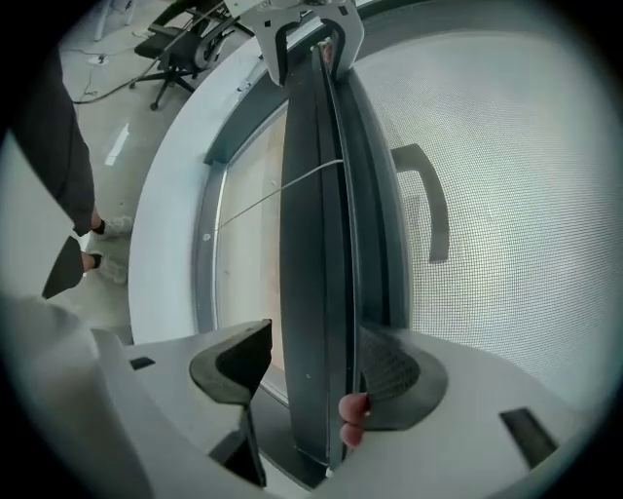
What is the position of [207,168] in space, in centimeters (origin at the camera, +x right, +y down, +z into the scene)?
(-53.0, -41.1, 58.6)

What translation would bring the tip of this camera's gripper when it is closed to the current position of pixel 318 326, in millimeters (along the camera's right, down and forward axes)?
(12, 22, 28)

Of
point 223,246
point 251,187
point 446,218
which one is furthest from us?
point 223,246

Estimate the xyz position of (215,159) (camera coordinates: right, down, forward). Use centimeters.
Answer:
(-46.2, -42.7, 55.1)

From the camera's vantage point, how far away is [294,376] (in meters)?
0.145

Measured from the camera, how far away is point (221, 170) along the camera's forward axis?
610 mm

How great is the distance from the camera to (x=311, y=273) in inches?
5.54

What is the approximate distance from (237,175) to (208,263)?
396 millimetres

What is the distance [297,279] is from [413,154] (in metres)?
0.194

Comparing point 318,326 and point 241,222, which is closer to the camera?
point 318,326

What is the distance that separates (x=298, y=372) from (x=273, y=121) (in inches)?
26.62

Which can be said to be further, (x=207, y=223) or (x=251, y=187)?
(x=207, y=223)

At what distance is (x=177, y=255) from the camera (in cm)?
49.3

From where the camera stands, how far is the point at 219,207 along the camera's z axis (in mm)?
612

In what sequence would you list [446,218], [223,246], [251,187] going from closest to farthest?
[446,218] → [251,187] → [223,246]

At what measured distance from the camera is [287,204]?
6.48 inches

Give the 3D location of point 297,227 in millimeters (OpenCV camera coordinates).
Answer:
(-17, -24, 153)

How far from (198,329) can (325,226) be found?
0.721 m

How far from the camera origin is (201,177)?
57.1 centimetres

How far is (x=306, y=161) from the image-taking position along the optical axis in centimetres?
15.3

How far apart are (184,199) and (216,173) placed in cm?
19.6

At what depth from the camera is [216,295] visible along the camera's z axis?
22.11 inches

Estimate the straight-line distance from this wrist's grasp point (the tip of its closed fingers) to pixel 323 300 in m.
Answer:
0.030

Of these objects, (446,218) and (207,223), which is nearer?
(446,218)

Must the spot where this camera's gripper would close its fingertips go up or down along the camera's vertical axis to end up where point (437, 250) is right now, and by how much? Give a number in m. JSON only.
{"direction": "up", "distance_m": 0.052}

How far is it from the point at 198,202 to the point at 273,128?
1.541 ft

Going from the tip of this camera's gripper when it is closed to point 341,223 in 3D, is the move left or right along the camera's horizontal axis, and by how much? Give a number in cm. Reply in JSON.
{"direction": "right", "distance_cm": 3.1}
